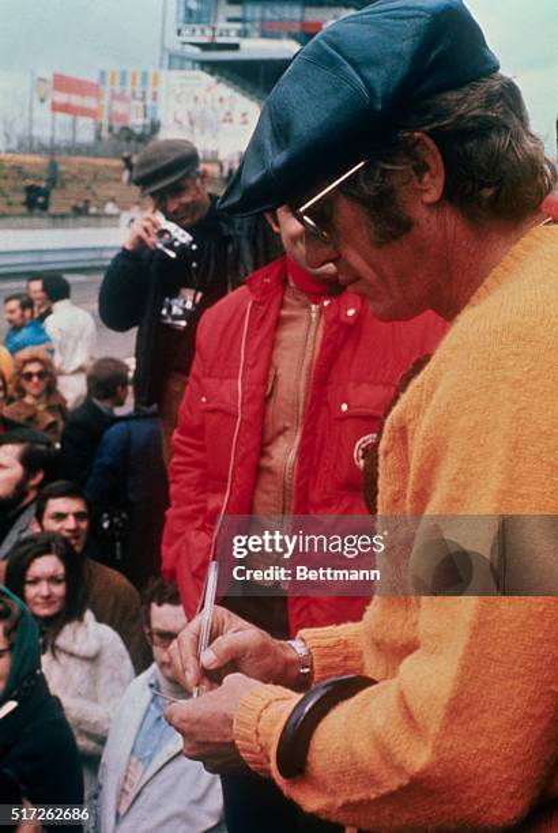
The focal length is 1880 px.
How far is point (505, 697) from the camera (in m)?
1.341
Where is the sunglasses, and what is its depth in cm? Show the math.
Position in the image: (312, 207)
Opposite edges: (306, 230), (364, 159)
Span in pixels = √((364 - 306)² + (230 - 159)²) = 92 px
Physical span ≈ 7.5 cm
Depth = focal length × physical span / span in pixels = 1880 × 7.5 / 92 = 153.3 cm
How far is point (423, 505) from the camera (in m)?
1.432
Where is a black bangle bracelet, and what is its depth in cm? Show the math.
Position in the image: (312, 719)
Opposite edges: (278, 768), (349, 674)
Span in pixels = √((349 - 278)² + (768 - 674)²) = 118 px
Physical span ≈ 9.5 cm
Depth = focal length × physical span / span in pixels = 1880 × 9.5 / 118 = 151.4 cm
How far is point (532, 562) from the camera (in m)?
1.382
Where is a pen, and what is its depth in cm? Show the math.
Position in the image: (207, 613)
Opposite edges: (195, 696), (214, 561)
Span in pixels = √((214 - 195)² + (696 - 561)²) = 136 px
Physical span ≈ 13.7 cm
Depth = focal length × physical span / span in pixels = 1880 × 13.7 / 136 = 189.4 cm
